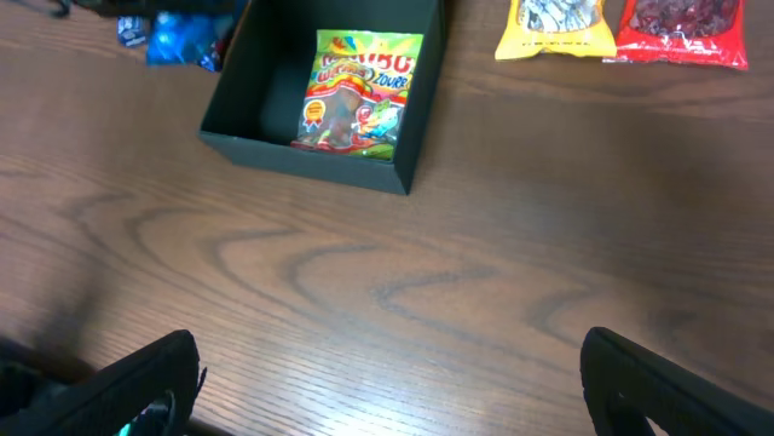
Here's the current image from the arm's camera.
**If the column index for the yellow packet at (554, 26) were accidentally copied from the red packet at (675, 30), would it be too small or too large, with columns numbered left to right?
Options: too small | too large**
too large

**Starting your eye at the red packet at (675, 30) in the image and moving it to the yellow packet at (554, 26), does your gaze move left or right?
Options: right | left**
left

